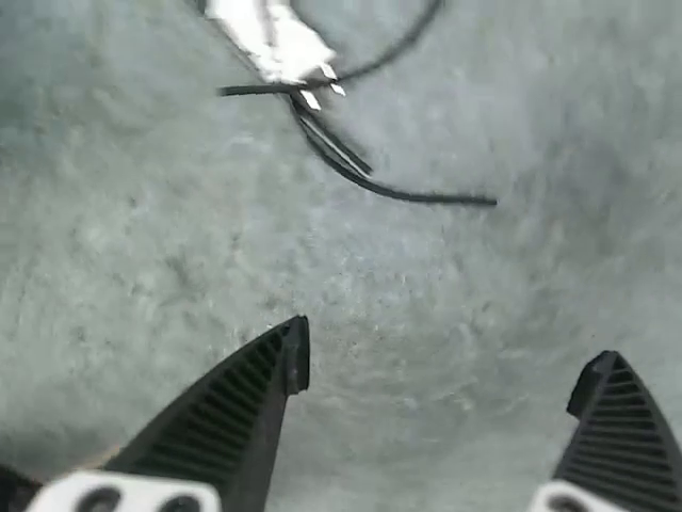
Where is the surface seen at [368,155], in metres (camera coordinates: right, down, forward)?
(0.008, -0.048, 0.229)

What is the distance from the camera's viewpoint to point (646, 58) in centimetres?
23.2

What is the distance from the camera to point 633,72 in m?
0.233

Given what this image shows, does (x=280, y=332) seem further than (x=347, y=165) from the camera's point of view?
No

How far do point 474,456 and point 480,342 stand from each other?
0.233 feet

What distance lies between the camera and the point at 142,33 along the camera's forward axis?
205 mm

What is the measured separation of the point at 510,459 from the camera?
28.1 centimetres

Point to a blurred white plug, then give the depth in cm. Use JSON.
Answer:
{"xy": [272, 37], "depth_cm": 20.8}

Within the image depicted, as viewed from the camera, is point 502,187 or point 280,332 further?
point 502,187

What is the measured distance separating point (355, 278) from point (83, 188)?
5.29 inches

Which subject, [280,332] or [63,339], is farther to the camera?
[63,339]

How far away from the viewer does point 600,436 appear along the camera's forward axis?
8.7 centimetres

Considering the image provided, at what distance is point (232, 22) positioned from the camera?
206 millimetres

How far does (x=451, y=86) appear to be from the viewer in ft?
0.742

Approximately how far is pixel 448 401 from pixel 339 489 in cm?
8.1

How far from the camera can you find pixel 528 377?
10.51 inches

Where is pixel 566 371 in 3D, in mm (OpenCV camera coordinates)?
(120, 64, 268)

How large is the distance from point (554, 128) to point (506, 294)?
0.086 m
